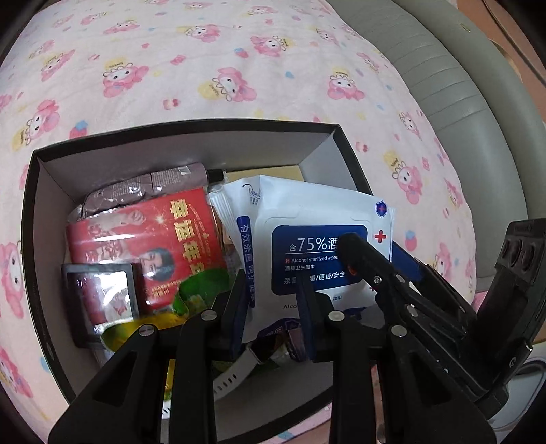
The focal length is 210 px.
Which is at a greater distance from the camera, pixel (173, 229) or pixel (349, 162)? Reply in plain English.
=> Looks like pixel (349, 162).
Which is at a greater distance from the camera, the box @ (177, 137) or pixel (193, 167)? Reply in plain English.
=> Looks like pixel (193, 167).
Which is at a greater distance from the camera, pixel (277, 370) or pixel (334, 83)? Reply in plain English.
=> Looks like pixel (334, 83).
